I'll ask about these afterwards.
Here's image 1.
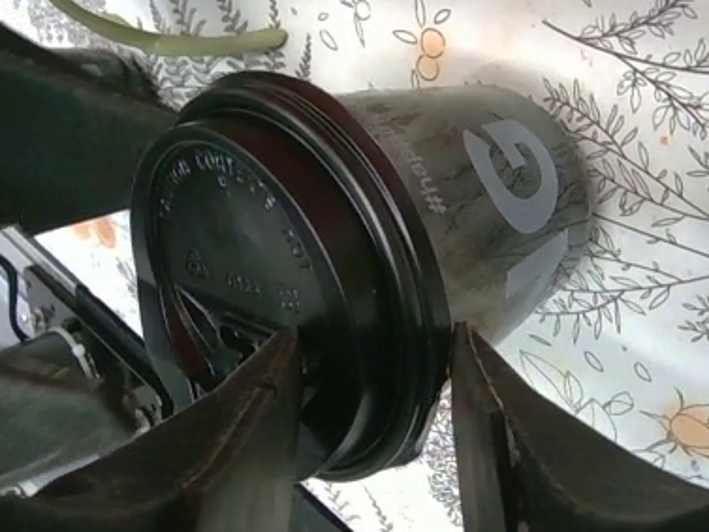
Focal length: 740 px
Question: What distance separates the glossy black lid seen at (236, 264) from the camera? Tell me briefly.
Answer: Close to 0.152 metres.

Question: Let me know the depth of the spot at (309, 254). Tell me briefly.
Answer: Close to 0.133 metres.

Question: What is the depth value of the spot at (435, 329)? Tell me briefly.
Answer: The spot at (435, 329) sits about 0.136 metres away.

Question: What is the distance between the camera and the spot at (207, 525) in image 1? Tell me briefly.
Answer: 0.072 metres.

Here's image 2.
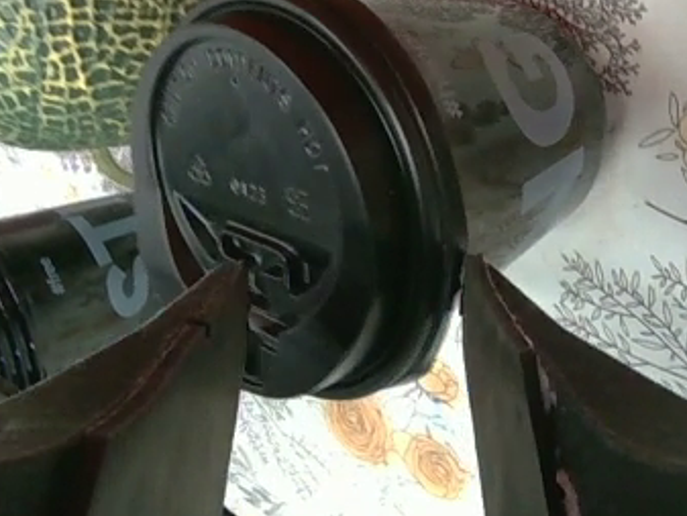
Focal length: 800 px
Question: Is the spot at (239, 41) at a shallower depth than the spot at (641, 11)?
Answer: Yes

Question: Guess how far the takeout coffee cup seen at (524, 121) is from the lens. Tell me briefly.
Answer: It's 0.170 metres away.

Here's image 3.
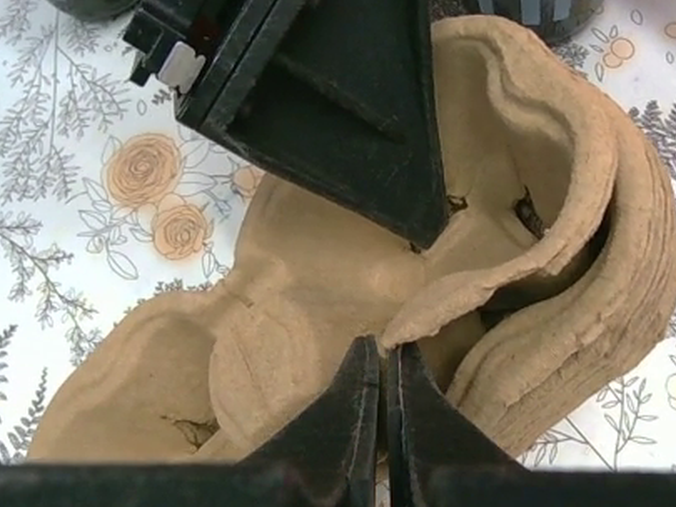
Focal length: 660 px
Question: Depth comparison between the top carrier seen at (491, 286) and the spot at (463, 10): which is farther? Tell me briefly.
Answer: The spot at (463, 10), by depth.

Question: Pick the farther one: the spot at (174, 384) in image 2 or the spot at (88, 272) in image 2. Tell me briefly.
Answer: The spot at (88, 272) in image 2 is farther.

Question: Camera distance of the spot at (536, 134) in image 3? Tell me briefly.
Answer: Close to 0.149 metres.

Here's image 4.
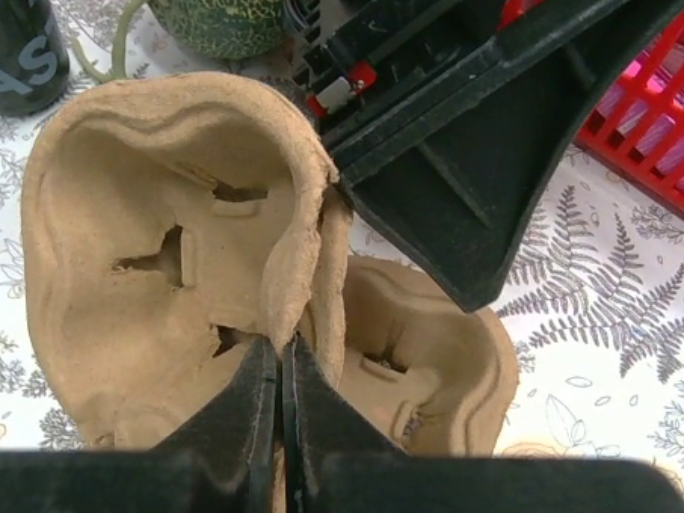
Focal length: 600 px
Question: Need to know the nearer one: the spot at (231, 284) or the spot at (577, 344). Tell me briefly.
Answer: The spot at (231, 284) is in front.

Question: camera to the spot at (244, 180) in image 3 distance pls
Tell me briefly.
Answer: It's about 0.306 metres away.

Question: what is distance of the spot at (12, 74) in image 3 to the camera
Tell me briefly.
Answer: That's 0.368 metres.

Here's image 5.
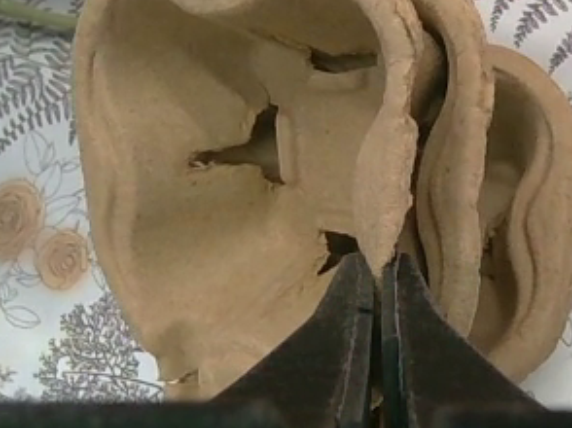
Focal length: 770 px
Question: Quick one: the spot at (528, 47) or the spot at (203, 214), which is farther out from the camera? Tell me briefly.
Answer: the spot at (528, 47)

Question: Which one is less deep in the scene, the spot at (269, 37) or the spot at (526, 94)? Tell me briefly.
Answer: Looks like the spot at (269, 37).

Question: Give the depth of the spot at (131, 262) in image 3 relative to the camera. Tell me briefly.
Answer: About 0.306 metres from the camera.

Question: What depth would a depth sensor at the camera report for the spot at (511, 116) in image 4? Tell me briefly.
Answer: Its depth is about 0.157 metres.

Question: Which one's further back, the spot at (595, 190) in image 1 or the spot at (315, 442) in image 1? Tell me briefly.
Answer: Looks like the spot at (595, 190) in image 1.

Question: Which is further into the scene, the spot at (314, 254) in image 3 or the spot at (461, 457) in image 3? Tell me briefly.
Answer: That would be the spot at (314, 254) in image 3.

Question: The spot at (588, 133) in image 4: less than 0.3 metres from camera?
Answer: No

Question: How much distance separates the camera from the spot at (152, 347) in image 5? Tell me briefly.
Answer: I'd estimate 0.193 metres.

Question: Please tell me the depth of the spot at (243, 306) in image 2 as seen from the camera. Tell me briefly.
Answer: It's 0.147 metres away.

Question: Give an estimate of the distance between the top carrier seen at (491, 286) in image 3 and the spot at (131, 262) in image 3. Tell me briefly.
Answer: I'd say 0.216 metres.

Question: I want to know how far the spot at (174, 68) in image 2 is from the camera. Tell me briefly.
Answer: Its depth is about 0.159 metres.

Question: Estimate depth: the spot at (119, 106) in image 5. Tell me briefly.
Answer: 0.187 metres.

